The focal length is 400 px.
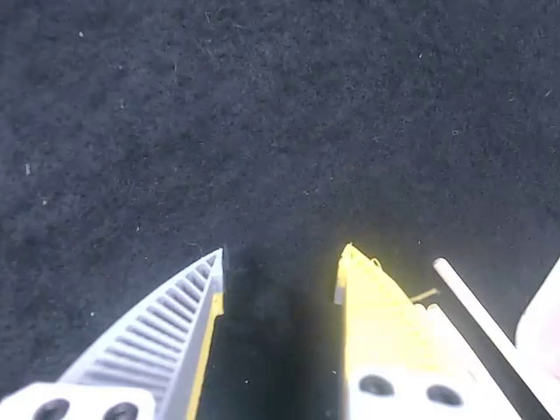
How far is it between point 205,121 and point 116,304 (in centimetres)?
6.9

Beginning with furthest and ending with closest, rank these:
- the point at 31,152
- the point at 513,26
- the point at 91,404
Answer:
the point at 513,26 → the point at 31,152 → the point at 91,404

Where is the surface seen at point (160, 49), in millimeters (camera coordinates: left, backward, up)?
(38, -140, 55)

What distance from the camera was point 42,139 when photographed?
12.9 cm

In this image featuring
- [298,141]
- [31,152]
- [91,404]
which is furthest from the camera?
[298,141]

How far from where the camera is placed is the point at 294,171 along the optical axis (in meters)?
0.15

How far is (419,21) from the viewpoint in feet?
0.55

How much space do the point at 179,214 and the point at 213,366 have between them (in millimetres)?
53

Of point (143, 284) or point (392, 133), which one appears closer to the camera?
point (143, 284)

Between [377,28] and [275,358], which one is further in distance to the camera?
[377,28]

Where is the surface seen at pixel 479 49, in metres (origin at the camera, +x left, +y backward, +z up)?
(-0.091, -0.173, 0.067)

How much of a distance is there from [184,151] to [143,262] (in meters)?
0.04

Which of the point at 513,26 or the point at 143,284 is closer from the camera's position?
the point at 143,284

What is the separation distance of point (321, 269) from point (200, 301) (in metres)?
0.06

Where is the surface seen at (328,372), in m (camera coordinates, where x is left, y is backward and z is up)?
(-0.022, -0.147, -0.062)

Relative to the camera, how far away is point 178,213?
0.452 ft

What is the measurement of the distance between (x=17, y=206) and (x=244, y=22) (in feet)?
0.33

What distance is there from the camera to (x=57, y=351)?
4.97 inches

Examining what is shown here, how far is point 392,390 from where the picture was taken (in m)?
0.08

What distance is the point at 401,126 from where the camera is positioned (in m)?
0.16

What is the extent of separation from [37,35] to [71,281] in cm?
8.1

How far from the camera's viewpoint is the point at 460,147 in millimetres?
167

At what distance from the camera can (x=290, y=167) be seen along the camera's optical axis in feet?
0.49
